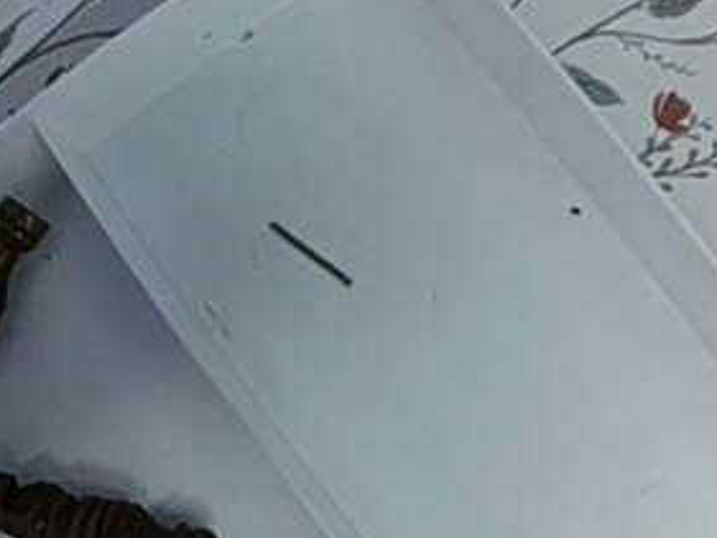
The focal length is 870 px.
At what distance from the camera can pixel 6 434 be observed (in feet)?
0.693

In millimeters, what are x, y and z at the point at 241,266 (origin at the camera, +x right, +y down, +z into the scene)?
(-29, -1, 216)

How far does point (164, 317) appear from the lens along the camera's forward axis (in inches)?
7.80

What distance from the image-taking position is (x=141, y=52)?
0.657 feet

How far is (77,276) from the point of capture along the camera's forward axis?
217 millimetres

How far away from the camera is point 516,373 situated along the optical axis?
0.210 meters

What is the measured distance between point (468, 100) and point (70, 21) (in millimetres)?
114

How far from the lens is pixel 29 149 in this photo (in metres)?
0.202

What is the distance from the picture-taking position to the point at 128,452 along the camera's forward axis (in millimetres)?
210

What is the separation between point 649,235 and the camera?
19.9 centimetres

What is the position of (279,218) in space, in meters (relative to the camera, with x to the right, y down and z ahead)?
(-0.020, -0.013, 0.218)

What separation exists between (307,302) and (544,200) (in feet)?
0.214

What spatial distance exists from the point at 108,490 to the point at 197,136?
93 millimetres

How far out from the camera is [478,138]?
22.0 cm

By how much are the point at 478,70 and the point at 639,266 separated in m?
0.066

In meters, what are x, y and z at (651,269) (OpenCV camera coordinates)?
(0.073, 0.000, 0.208)

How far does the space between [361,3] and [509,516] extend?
13.9cm

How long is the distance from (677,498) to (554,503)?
0.032m

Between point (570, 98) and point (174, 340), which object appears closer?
point (570, 98)

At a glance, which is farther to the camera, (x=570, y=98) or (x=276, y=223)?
(x=276, y=223)
